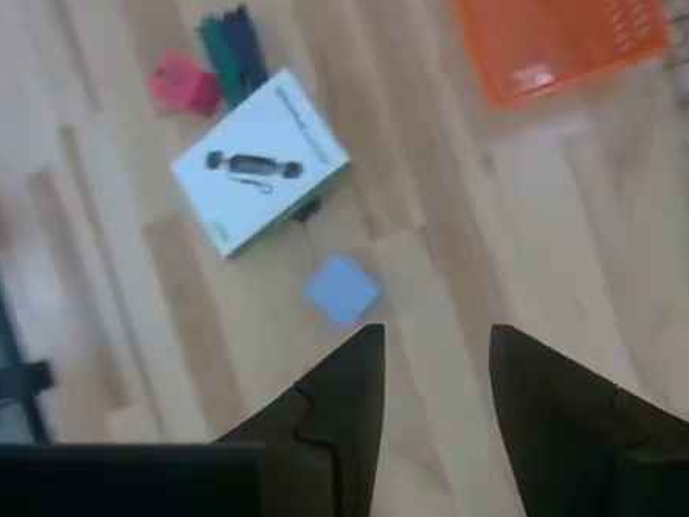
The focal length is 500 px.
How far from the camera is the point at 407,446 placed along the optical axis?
0.39 metres

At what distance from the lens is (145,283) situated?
1.402 feet

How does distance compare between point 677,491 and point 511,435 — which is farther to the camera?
point 511,435

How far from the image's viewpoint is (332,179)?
1.151 feet

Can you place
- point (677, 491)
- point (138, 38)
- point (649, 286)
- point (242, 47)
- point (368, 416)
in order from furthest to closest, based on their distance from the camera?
point (138, 38), point (242, 47), point (649, 286), point (368, 416), point (677, 491)

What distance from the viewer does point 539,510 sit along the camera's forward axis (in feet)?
0.26

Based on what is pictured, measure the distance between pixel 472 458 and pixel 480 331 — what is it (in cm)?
9.8

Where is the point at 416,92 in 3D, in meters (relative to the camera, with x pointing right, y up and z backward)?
(0.054, 0.123, -0.368)

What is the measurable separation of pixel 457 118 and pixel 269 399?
0.857 feet

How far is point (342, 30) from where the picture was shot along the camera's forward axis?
0.38 metres

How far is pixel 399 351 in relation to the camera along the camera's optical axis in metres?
0.38

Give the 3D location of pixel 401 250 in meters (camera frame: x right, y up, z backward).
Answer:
(0.043, 0.006, -0.377)

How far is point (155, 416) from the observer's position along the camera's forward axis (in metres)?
0.43

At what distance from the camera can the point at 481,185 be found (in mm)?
361

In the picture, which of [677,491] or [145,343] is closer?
[677,491]

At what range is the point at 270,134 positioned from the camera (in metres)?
0.35

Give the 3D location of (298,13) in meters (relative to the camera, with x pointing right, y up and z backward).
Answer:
(-0.034, 0.186, -0.385)

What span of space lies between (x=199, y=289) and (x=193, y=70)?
16.6cm

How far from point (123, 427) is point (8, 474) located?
0.45 metres

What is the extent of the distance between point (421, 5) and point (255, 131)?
0.15 m

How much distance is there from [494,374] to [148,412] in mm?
399

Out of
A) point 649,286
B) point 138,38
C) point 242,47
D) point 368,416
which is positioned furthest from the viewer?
point 138,38

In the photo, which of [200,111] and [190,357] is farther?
[190,357]
